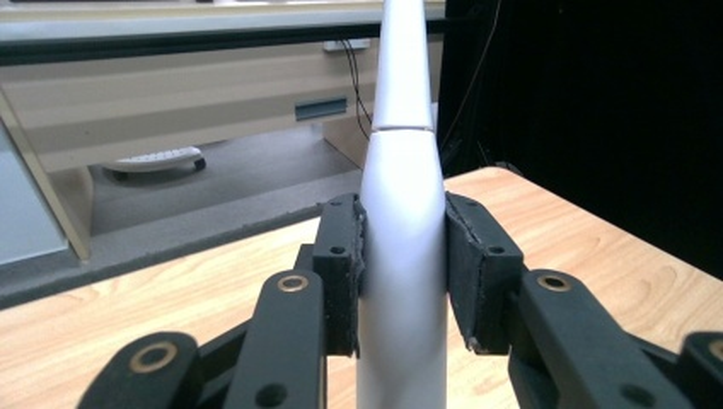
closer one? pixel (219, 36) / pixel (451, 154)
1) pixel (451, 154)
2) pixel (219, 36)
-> 2
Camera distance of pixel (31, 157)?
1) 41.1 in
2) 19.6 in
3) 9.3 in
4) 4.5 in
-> 1
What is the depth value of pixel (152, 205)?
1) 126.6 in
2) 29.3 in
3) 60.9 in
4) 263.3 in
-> 3
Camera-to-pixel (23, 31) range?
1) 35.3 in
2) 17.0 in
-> 1
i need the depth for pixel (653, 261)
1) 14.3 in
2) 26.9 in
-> 1
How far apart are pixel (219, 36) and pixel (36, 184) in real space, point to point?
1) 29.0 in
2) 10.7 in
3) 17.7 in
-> 1
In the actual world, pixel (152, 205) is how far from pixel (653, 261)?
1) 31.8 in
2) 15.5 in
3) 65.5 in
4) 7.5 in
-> 3
